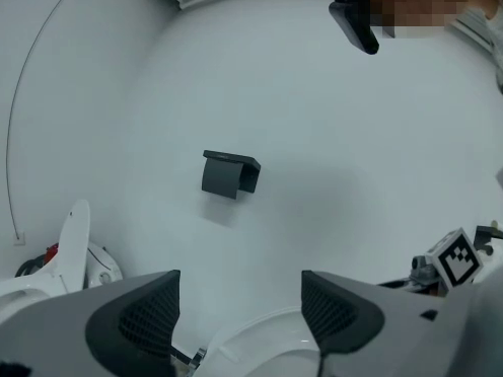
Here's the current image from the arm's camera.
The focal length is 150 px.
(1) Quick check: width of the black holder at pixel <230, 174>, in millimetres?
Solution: The black holder at pixel <230, 174>: about 180mm.
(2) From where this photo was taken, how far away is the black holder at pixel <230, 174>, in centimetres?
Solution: Estimated at 44.4cm.
